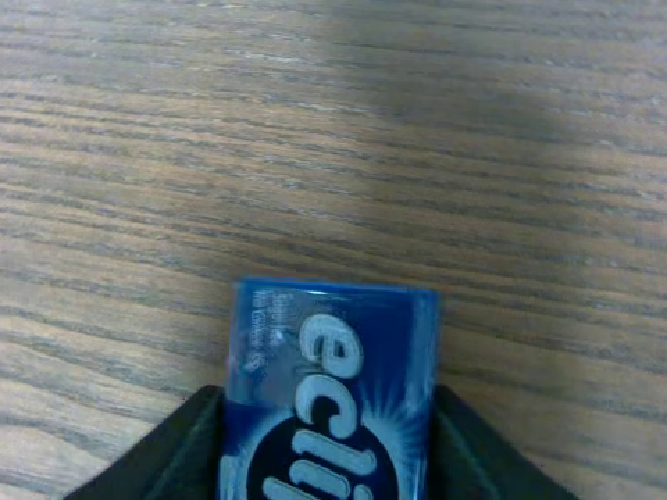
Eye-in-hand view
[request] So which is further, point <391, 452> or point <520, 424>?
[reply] Point <520, 424>.
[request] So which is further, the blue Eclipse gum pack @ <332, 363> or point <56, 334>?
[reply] Point <56, 334>.
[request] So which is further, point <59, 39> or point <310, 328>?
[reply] Point <59, 39>.
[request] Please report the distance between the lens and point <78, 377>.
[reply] 10.8 centimetres.
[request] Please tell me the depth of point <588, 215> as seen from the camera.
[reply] 10.2 centimetres.
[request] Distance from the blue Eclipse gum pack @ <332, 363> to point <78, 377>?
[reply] 7.0 centimetres.
